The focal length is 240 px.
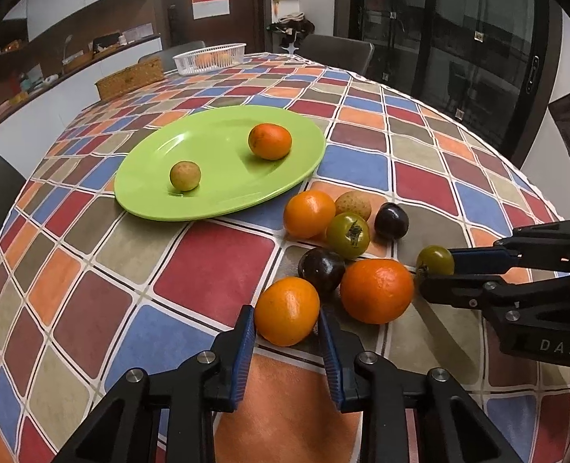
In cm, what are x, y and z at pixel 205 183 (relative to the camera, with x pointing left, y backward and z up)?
(7.1, -20.9, 4.4)

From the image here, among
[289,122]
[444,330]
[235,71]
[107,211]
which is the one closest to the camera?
[444,330]

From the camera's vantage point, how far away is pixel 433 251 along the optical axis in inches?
5.20

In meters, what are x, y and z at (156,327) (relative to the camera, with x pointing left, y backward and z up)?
(0.079, -0.126, -0.057)

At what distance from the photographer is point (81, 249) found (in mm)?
169

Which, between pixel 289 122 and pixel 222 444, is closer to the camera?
pixel 222 444

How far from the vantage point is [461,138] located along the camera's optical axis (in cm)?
32.6

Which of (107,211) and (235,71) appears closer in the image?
(107,211)

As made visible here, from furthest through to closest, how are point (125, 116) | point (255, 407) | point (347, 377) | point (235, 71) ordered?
point (235, 71) > point (125, 116) > point (255, 407) > point (347, 377)

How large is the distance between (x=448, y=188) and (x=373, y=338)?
193mm

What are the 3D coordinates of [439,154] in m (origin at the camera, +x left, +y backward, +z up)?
(-0.208, -0.271, 0.109)

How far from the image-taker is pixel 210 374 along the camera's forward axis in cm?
6.9

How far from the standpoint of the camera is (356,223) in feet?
0.48

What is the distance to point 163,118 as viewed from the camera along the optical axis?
35.8 cm

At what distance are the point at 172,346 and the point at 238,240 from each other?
8.6 centimetres

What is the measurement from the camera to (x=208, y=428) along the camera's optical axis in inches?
1.89

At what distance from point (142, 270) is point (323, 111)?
12.77 inches

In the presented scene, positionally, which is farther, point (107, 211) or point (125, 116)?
point (125, 116)

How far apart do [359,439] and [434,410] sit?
2.51 inches

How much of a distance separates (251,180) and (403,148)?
196 mm

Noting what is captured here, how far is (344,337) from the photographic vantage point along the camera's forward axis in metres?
0.09

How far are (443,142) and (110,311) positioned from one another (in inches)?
17.47

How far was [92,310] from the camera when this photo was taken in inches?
5.12
